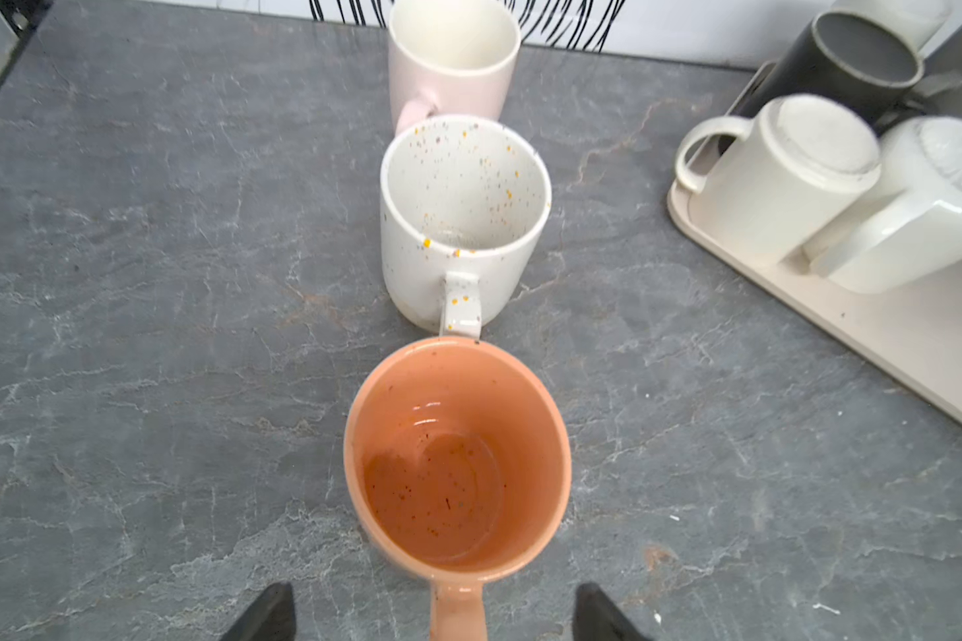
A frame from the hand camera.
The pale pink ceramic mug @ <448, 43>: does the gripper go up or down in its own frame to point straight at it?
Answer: up
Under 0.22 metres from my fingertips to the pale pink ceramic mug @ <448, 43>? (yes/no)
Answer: no
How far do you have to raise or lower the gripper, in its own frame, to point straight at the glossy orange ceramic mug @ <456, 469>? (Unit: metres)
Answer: down: 0.082
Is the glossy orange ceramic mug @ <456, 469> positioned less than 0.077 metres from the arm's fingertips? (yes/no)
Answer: no
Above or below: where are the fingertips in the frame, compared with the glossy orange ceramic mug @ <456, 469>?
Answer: below
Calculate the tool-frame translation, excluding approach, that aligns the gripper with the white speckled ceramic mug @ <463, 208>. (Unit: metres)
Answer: right: 0.024, up: 0.033
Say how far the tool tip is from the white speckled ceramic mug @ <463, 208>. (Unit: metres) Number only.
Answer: 0.250
